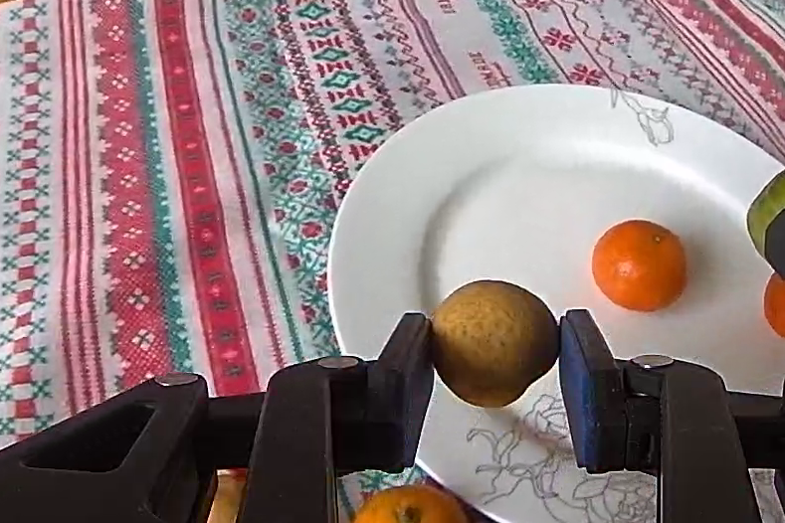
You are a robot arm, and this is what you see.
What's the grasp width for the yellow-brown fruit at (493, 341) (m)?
0.026m
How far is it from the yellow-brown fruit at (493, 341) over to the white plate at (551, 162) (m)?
0.159m
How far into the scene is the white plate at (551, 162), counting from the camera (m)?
0.299m
